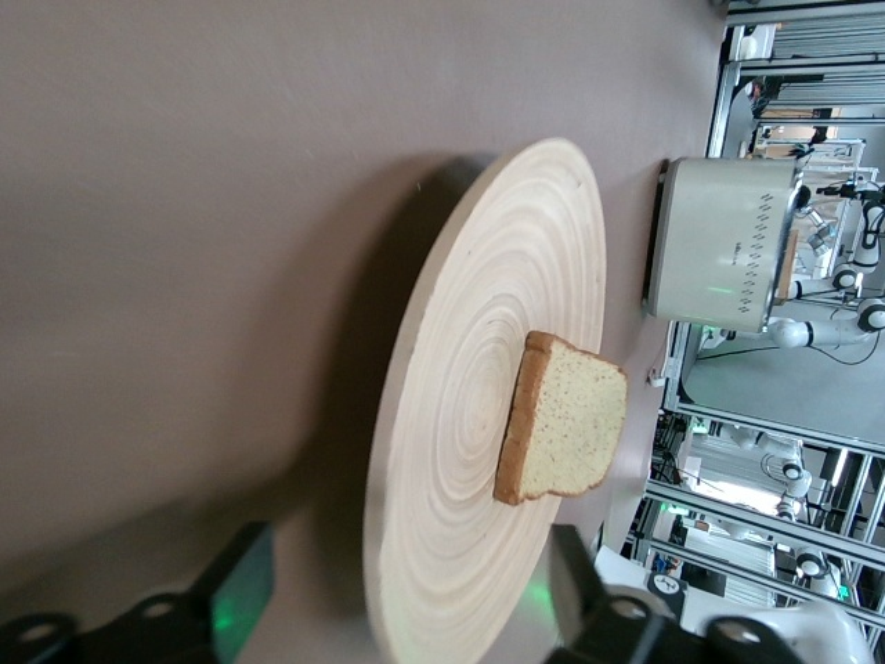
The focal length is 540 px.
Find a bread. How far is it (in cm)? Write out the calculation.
Location: (567, 436)
Edges: (548, 494), (581, 351)
Size in pixels = sqrt((581 - 548)^2 + (494 - 351)^2) = 147 px
Actual size ≈ 10.3 cm
Distance from the camera = focal length * actual size / size in pixels = 540 * 10.3 / 147 = 37.8 cm
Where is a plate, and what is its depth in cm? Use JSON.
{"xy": [470, 358], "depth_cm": 28.5}
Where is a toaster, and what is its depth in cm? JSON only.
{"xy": [719, 242], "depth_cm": 74.8}
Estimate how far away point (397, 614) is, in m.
0.226
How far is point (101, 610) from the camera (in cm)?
14.8
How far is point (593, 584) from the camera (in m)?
0.119
